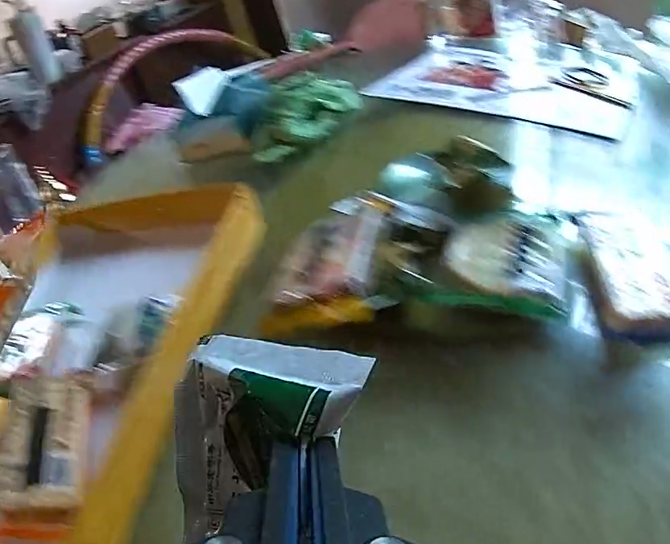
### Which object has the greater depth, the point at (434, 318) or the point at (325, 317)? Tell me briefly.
The point at (434, 318).

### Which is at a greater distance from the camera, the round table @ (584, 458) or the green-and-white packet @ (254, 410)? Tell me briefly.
It's the round table.

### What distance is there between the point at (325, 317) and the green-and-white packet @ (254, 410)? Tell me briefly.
About 164 mm, straight-line.

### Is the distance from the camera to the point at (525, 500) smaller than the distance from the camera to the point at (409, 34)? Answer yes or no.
Yes.

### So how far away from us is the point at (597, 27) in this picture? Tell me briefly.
Depth: 662 mm.

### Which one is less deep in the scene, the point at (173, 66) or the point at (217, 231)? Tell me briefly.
The point at (217, 231) sits closer.

